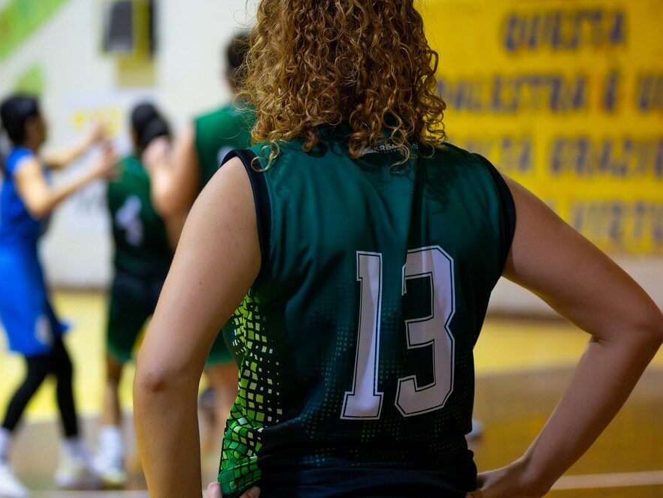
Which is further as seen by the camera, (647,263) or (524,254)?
(647,263)

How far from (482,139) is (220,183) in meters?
14.6

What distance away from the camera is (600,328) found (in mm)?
2358

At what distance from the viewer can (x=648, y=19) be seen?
49.9 feet

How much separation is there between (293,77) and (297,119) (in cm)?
6

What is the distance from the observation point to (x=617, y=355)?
93.7 inches

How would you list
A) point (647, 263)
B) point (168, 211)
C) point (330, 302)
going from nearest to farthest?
point (330, 302), point (168, 211), point (647, 263)

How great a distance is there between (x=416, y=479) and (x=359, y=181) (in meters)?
0.36

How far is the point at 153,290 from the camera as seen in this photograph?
8.01 metres

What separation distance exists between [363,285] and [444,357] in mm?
195

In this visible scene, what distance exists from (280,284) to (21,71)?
19.4 meters

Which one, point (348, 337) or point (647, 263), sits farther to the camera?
point (647, 263)

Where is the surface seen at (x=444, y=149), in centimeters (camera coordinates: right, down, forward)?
(14, -13, 230)

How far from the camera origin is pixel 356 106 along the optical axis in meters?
2.22

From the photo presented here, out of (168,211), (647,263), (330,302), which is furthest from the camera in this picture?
(647,263)

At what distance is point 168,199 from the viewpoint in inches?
224

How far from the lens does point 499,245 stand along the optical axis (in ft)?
7.32

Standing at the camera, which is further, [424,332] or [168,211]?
[168,211]

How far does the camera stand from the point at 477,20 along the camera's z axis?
16.4m

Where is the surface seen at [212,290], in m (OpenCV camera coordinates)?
(-0.13, 0.05, 1.99)

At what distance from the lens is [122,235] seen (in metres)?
8.12

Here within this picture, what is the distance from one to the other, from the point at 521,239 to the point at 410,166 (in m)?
0.17

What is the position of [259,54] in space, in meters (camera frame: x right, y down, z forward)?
(-0.09, -0.25, 2.32)
